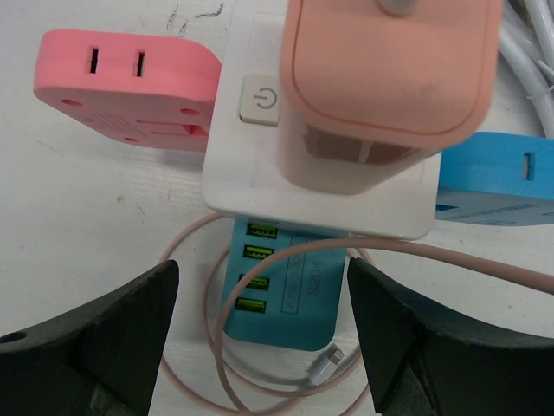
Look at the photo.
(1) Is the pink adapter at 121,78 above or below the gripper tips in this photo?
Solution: above
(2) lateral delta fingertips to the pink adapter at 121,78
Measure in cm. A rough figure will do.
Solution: left by 4 centimeters
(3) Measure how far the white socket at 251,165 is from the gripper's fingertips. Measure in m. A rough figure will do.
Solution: 0.07 meters
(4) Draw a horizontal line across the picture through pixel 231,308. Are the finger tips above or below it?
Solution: above
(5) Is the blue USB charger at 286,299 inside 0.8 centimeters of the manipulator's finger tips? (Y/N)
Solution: N
